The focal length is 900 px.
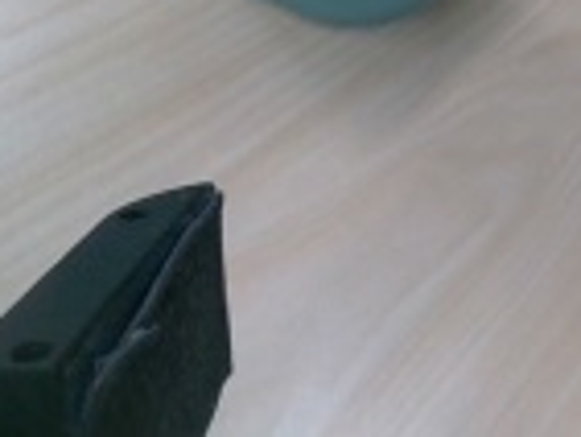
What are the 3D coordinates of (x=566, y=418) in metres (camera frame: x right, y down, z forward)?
(0.064, 0.047, 0.202)

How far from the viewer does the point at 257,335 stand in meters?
0.21

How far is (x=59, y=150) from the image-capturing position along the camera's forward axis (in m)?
0.25

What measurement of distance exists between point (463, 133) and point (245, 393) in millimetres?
100

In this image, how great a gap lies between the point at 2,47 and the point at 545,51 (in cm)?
16.2

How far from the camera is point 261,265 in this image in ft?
0.74

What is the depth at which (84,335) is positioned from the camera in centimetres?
6.9

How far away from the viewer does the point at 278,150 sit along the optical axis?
0.25 m

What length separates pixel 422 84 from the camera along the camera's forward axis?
0.875 feet

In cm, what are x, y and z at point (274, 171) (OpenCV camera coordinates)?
(-0.3, -1.3, 24.4)

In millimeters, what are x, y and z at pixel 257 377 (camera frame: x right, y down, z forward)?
(-6, 36, 208)

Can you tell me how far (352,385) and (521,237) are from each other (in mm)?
63

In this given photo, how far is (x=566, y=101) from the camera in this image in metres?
0.27

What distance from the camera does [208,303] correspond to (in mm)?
89

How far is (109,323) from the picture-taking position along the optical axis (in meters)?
0.07

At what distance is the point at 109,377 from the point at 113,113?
19.4 cm

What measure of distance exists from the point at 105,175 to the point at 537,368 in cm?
12.0

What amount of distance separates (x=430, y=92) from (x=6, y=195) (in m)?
0.12
